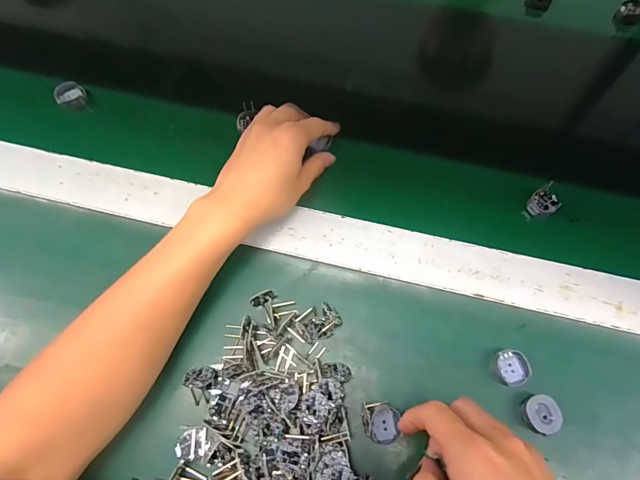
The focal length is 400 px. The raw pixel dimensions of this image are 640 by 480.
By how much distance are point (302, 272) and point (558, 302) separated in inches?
8.95

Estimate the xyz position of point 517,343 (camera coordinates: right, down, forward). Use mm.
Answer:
(168, 89, 325)

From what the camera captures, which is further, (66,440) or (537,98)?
(537,98)

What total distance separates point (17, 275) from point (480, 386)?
1.373ft

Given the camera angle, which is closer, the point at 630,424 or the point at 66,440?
the point at 66,440

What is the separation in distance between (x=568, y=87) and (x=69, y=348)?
0.89 m

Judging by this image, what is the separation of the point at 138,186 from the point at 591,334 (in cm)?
43.5

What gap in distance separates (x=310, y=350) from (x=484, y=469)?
163mm

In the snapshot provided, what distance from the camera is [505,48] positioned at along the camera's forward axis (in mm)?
870

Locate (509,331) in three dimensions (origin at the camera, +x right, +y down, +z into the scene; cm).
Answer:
(16.3, 7.9, 33.0)

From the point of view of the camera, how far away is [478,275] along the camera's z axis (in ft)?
1.15

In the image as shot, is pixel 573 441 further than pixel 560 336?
No

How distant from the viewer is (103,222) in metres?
0.39

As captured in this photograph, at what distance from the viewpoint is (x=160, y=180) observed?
1.331ft

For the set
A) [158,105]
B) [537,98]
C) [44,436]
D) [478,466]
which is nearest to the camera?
[478,466]

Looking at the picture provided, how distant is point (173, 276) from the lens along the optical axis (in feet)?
1.00

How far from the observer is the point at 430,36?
102.1cm

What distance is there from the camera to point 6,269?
38.1 centimetres

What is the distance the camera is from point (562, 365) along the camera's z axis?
316 millimetres

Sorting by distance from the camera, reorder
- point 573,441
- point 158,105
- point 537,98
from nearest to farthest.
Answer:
point 573,441 < point 158,105 < point 537,98

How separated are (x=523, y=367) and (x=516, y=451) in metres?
0.11

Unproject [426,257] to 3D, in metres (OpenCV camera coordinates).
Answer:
(0.098, 0.017, 0.359)

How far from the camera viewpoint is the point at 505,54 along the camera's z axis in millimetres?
868
